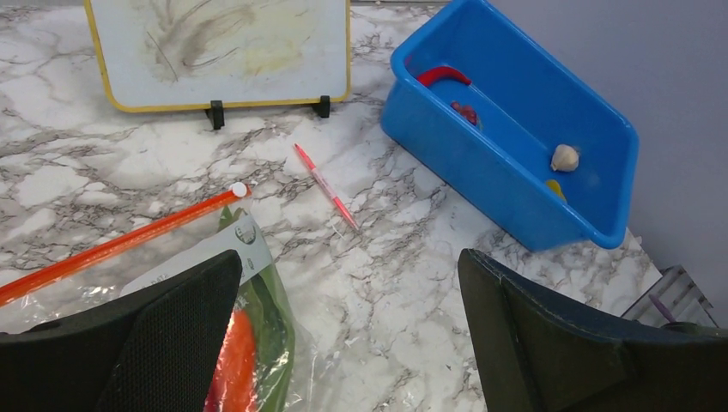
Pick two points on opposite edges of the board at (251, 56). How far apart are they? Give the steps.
Real span ≈ 29.6 cm
Edge pixels: (97, 56), (349, 56)
Span in pixels = 349 − 97 = 252 px
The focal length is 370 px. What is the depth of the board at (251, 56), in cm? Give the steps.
Distance from the camera = focal length × real span / span in pixels = 370 × 29.6 / 252 = 43.5 cm
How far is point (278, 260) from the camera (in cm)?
42.8
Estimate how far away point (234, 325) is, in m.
0.301
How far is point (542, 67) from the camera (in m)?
0.642
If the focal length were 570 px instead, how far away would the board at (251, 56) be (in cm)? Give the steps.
Distance from the camera = focal length × real span / span in pixels = 570 × 29.6 / 252 = 67.0 cm
